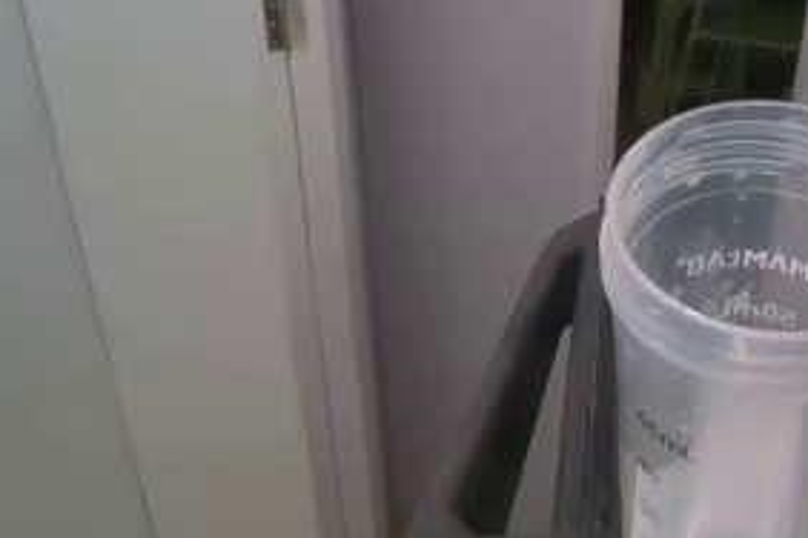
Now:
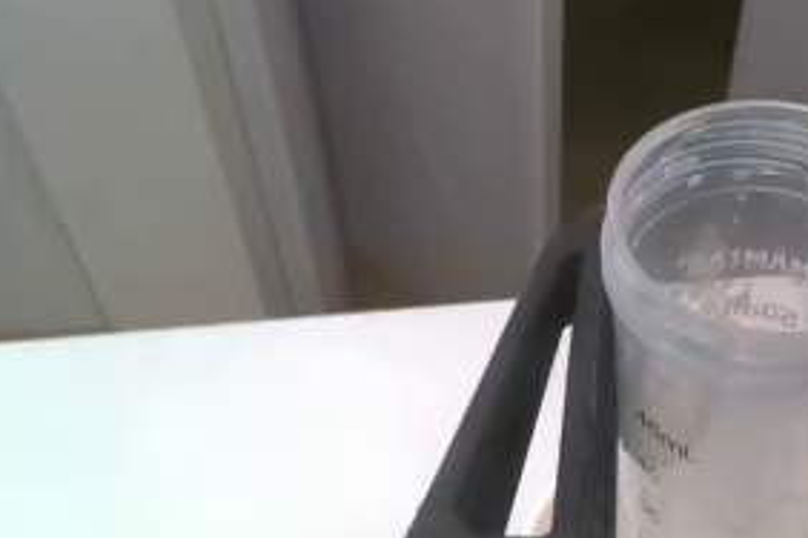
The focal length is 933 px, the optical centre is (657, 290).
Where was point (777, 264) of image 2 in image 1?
moved
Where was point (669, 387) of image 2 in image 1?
moved
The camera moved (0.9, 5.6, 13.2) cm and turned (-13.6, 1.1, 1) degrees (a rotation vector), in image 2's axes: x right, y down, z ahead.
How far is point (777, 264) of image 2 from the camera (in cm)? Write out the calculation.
Same point in image 1: it moved, so can't triangulate
Depth: about 12.3 cm
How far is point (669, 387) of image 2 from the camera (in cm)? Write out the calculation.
Same point in image 1: it moved, so can't triangulate
Depth: about 10.1 cm
